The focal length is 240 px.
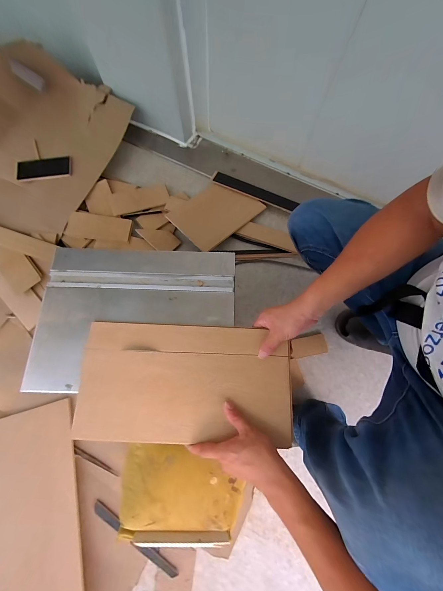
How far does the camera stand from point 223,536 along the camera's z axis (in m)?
0.426

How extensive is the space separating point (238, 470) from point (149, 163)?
3.565ft

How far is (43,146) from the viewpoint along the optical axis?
91.3cm

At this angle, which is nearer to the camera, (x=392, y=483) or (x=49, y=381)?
(x=392, y=483)

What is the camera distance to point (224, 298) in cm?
50.4

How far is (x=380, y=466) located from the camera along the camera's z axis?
265mm

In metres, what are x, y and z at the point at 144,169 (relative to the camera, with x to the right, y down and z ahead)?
(-0.325, -0.532, 0.999)

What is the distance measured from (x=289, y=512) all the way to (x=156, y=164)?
1134 mm

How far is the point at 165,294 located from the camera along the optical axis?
50.5 centimetres

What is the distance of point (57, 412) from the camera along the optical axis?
705mm

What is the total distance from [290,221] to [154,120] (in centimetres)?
84.0

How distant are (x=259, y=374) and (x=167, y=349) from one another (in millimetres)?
183

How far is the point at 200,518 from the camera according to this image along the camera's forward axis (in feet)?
1.384

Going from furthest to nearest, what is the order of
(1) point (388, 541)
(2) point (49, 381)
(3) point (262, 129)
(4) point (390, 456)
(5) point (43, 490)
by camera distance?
(3) point (262, 129) > (5) point (43, 490) > (2) point (49, 381) > (4) point (390, 456) > (1) point (388, 541)

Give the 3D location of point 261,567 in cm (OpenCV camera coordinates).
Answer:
(10.3, 69.7, 60.5)

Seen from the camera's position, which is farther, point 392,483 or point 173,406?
point 173,406

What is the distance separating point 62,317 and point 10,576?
2.323 ft

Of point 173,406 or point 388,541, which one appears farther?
point 173,406

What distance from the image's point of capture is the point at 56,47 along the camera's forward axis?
85.2cm

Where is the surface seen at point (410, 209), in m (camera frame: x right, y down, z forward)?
(0.294, -0.134, 0.367)

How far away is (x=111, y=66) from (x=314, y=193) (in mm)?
900

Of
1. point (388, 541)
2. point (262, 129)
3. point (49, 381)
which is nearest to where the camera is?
point (388, 541)

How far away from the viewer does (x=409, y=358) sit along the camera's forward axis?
1.335 feet
